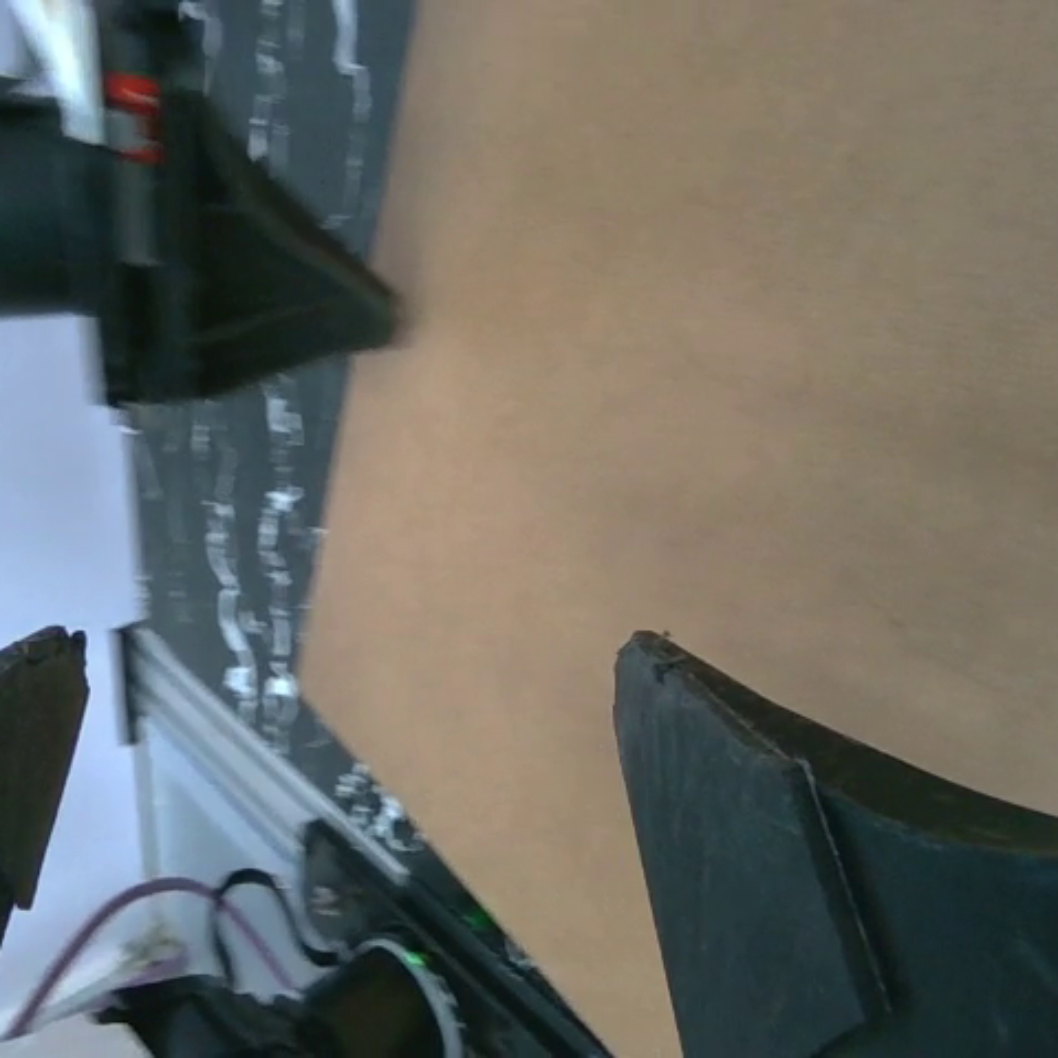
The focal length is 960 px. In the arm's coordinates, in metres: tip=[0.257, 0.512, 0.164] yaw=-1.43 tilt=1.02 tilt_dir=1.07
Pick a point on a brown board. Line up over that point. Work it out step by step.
Brown board: at (840, 402)
Spot straight below the gripper: (816, 492)
Error right in the picture ≈ 0.002 m
Error up in the picture ≈ 0.023 m
Picture right, in the arm's axes = (cos(yaw), sin(yaw)) = (cos(-1.43), sin(-1.43)) = (0.140, -0.990)
Picture up, in the arm's axes = (-sin(yaw), cos(yaw)) = (0.990, 0.140)
Move = error right × picture right + error up × picture up = 0.002 × (0.140, -0.990) + 0.023 × (0.990, 0.140) = (0.023, 0.001) m
New position = tip + move = (0.257, 0.512) + (0.023, 0.001) = (0.280, 0.513) m
Distance to move = √(0.023² + 0.001²) = 0.023 m
Lined up before moving (within 0.02 m)? 0.023 ≥ 0.02, so no
